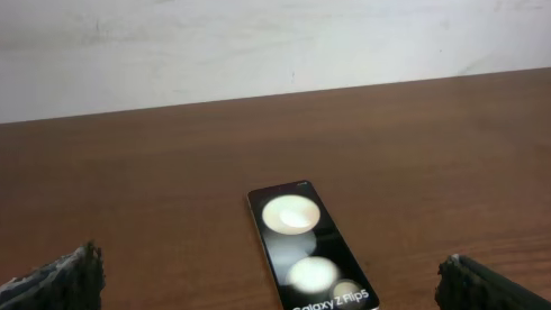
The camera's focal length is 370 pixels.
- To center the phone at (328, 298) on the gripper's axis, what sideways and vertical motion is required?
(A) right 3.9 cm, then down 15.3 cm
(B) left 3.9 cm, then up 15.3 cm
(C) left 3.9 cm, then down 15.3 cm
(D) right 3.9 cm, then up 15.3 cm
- (A) right 3.9 cm, then down 15.3 cm
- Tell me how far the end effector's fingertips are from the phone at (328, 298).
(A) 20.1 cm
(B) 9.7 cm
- (A) 20.1 cm
